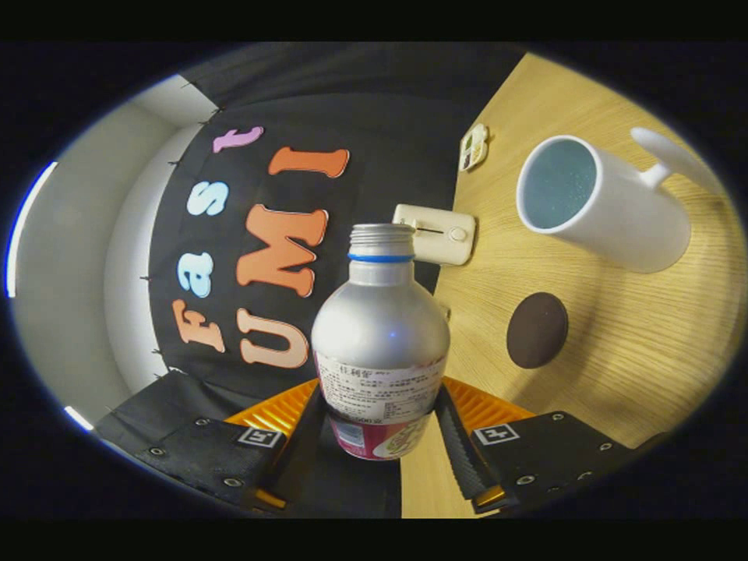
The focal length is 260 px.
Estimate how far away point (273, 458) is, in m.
0.063
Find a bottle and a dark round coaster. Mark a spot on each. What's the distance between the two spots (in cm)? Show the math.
Bottle: at (380, 326), depth ≈ 9.7 cm
Dark round coaster: at (539, 320), depth ≈ 24.4 cm
Difference across the image ≈ 19.0 cm
Depth difference = 24.4 - 9.7 = 14.7 cm
Total distance = sqrt(difference across the image^2 + depth difference^2) = sqrt(19.0^2 + 14.7^2) = 24.0 cm
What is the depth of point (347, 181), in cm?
75.4
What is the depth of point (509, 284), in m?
0.326
